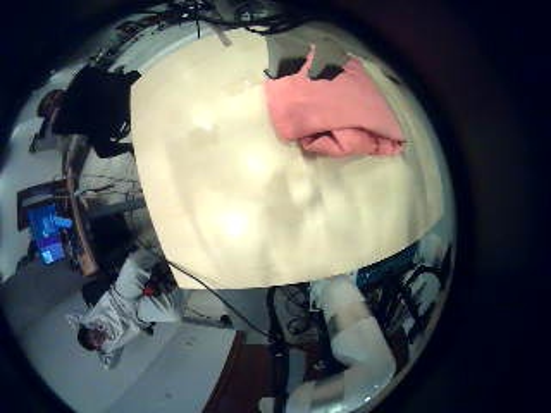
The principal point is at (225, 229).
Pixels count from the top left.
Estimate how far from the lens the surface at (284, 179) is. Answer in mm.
approximately 204 millimeters
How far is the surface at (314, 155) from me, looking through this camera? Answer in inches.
approximately 6.9 inches
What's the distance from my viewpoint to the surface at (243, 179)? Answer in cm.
approximately 22.6 centimeters
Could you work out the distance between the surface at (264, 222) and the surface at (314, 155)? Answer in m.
approximately 0.153 meters
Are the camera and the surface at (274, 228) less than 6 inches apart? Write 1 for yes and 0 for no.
0
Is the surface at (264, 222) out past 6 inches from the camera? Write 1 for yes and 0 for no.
1
